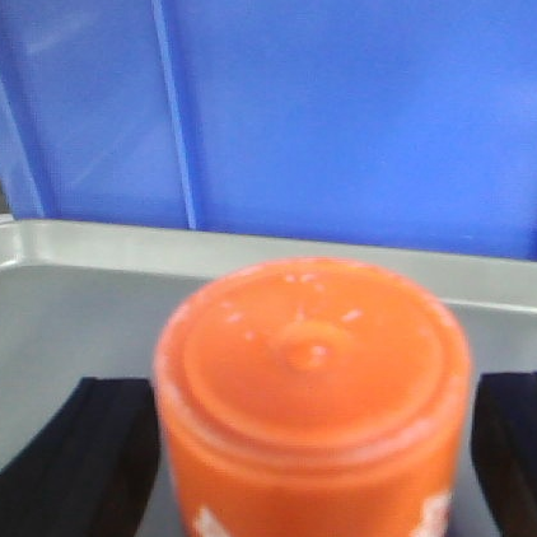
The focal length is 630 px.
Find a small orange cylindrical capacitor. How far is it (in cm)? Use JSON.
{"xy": [313, 393], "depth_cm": 8.7}
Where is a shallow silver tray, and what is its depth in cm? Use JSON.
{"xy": [54, 290], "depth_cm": 25.0}
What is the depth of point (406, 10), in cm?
20.6
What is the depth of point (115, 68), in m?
0.231
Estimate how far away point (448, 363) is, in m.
0.091
